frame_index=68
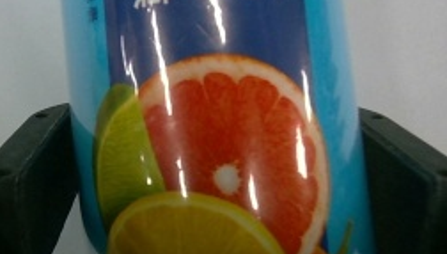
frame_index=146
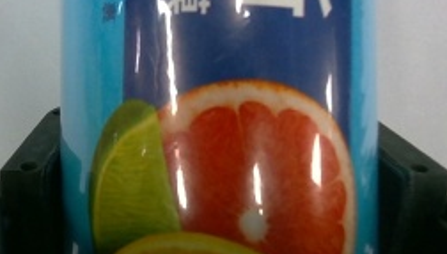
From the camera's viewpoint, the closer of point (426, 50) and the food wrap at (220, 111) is the food wrap at (220, 111).
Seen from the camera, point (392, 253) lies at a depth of 7.4 centimetres.
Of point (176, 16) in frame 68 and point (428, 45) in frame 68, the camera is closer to point (176, 16) in frame 68.
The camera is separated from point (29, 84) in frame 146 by 9.8 centimetres.
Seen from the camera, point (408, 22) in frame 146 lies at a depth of 12.1 centimetres.
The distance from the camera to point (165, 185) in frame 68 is 6.5 centimetres.
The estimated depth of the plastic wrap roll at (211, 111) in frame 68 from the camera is 6.6 centimetres.
